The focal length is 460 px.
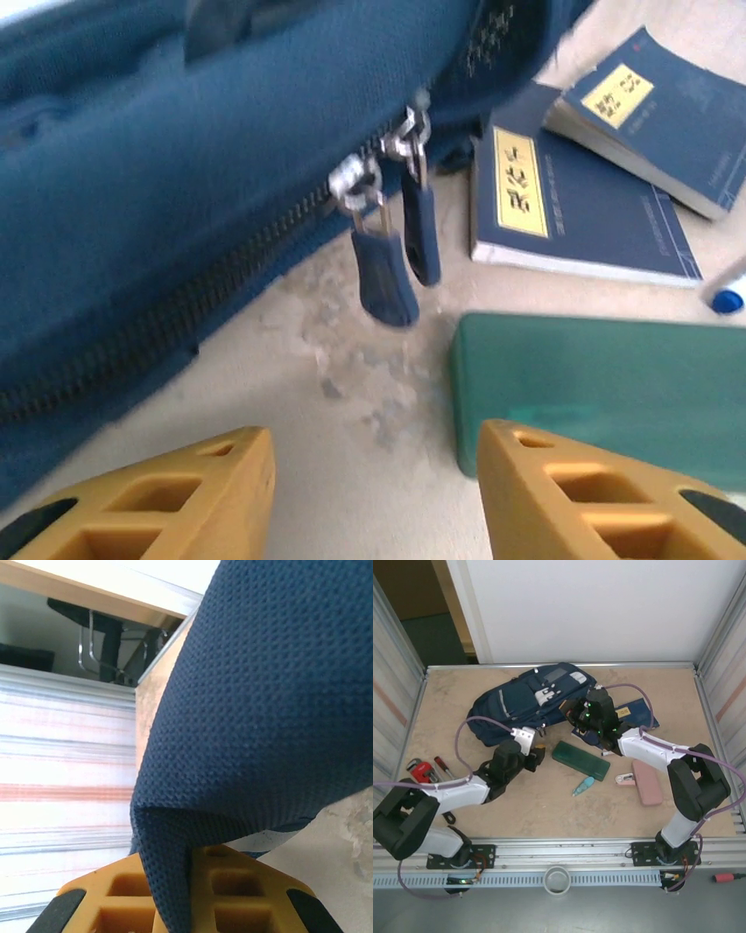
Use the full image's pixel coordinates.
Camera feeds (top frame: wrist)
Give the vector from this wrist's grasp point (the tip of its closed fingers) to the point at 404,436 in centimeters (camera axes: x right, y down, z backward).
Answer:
(1.5, 3.5, -10.3)

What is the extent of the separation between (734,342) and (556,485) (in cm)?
19.9

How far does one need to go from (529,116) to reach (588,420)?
0.757 feet

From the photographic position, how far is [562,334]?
20.5cm

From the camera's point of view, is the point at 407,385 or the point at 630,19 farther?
the point at 630,19

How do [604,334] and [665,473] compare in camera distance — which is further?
[604,334]

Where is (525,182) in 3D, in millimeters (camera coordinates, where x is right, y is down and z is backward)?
(99, -59, -284)

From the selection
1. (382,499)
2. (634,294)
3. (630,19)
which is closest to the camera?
(382,499)

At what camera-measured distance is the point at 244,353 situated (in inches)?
8.62

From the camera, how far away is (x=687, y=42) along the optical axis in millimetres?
449

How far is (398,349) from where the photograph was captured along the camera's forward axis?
0.733 ft

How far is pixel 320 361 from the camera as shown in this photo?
21.7 centimetres

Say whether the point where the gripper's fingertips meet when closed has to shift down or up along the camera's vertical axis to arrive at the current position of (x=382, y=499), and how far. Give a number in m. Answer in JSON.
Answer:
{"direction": "down", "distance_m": 0.054}

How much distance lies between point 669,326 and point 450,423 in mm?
113

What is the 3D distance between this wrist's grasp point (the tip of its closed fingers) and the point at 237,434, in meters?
0.027

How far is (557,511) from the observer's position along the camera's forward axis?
0.060 meters

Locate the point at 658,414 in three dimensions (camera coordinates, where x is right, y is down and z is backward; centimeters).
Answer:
(11.9, 5.7, -18.5)

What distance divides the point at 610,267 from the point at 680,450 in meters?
0.105

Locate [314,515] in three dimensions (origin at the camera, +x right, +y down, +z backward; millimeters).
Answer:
(-21, 93, -176)

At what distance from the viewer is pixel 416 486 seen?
18.4 centimetres

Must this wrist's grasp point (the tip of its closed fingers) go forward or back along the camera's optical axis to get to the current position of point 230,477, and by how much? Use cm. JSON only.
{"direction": "back", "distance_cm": 2.4}

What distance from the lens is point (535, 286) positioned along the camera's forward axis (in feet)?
0.823

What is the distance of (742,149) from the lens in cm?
32.1

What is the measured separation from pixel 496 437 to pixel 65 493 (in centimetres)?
6.9

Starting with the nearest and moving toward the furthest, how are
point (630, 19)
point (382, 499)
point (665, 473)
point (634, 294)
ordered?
1. point (665, 473)
2. point (382, 499)
3. point (634, 294)
4. point (630, 19)

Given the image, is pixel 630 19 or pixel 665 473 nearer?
pixel 665 473

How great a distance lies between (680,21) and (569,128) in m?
0.309
